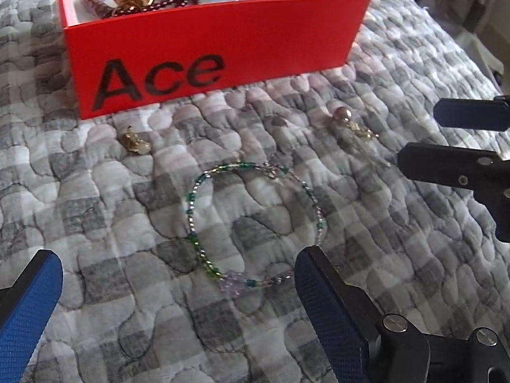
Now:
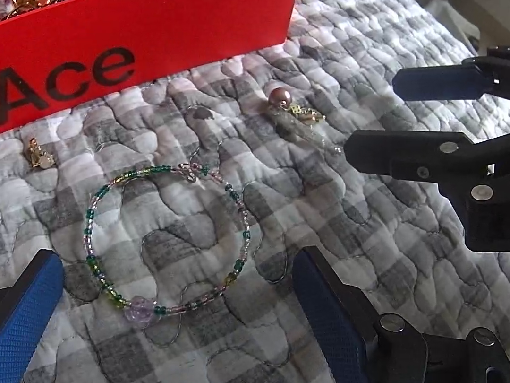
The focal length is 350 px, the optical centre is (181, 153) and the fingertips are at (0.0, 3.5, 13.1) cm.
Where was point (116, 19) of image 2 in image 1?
[214, 30]
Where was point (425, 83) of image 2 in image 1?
[460, 113]
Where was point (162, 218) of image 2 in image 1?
[249, 207]
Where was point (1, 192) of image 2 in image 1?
[99, 171]
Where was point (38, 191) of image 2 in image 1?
[135, 174]
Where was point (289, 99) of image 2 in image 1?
[350, 117]
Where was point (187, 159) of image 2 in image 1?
[267, 159]
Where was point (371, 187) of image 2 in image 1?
[412, 197]
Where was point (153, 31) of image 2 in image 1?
[244, 44]
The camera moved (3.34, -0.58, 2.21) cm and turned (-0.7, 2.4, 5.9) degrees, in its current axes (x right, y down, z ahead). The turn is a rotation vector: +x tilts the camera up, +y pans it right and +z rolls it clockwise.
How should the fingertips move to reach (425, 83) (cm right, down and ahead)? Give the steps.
Match in image 1: (460, 113)
Lens distortion: too large to triangulate
Estimated depth ≈ 15.4 cm
Right of the camera ≈ 13.3 cm
Down from the camera ≈ -3.8 cm
From the fingertips = (right, down, depth) − fingertips = (13.3, -3.8, 15.4) − (0.0, 3.5, 13.1) = (13.3, -7.3, 2.3) cm
Between the fingers? no
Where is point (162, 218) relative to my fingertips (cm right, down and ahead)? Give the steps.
Match in image 1: (249, 207)
Lens distortion: small
With the camera's turn undone = (249, 207) rotated by (0.7, -2.4, -5.9) degrees = (239, 196)
Parallax in x = 239 − 162 = 77 px
Pixels from centre = 239 − 181 = 58 px
Depth = (focal length × move right − pixels from centre × move ahead) ÷ parallax = (350 × 3.34 − 58 × 2.21) ÷ 77 = (1169 − 128.18) ÷ 77 = 1040.82 ÷ 77 = 13.5 cm
Right of the camera = (x − centre x) × depth ÷ focal length = (162 − 181) × 13.5 ÷ 350 = -0.7 cm
Down from the camera = (y − centre y) × depth ÷ focal length = (218 − 153) × 13.5 ÷ 350 = 2.5 cm
From the fingertips = (right, down, depth) − fingertips = (-0.7, 2.5, 13.5) − (0.0, 3.5, 13.1) = (-0.7, -1.0, 0.4) cm
Between the fingers? maybe
